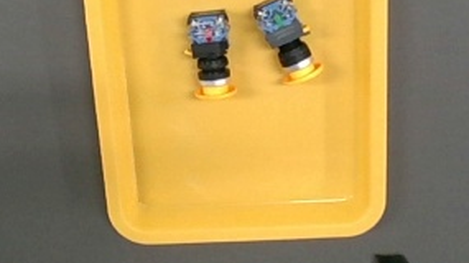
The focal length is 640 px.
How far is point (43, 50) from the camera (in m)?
0.609
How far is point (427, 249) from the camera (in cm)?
64.4
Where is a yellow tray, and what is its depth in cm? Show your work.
Pixel: (278, 161)
Opposite edges: (92, 69), (385, 55)
Span in the image = √((385 − 92)² + (69 − 55)²) = 293 px
Actual span ≈ 26.4 cm
Distance = focal length × actual span / span in the image = 640 × 26.4 / 293 = 57.7 cm
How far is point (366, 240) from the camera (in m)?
0.644
